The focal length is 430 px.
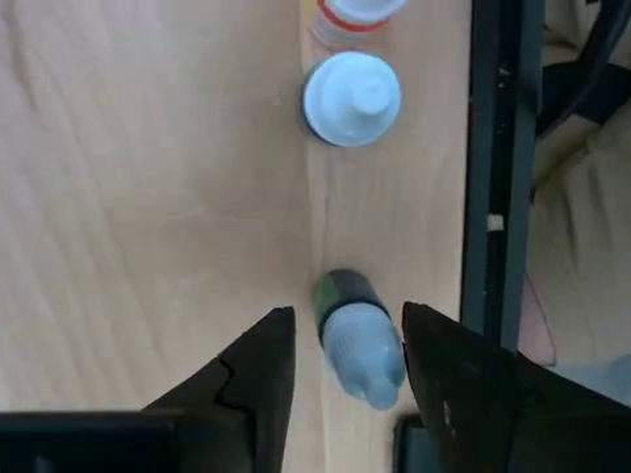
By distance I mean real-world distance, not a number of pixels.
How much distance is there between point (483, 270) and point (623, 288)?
35.2 cm

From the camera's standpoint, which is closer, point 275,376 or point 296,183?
point 275,376

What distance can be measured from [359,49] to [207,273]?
2.76 inches

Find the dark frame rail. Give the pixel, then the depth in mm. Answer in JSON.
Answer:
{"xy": [501, 171], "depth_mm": 119}

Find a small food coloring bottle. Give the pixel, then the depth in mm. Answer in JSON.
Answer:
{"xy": [352, 344], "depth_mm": 96}

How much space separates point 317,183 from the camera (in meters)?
0.11

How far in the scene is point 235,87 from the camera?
0.10 m

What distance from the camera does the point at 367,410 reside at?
132 mm

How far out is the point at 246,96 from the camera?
4.14 inches

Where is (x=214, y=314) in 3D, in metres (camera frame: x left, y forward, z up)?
(0.029, 0.120, -0.022)

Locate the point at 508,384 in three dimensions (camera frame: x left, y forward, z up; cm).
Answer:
(-2.9, 6.5, -2.3)

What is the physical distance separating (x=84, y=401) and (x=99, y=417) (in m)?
0.11

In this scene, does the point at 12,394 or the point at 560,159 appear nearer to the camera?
the point at 12,394

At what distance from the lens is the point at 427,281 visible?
0.12 meters

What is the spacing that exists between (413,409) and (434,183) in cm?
7.1

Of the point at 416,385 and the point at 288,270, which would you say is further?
the point at 288,270

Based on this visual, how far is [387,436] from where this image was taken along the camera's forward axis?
0.445ft

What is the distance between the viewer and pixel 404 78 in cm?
10.7

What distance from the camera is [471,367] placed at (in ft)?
0.24
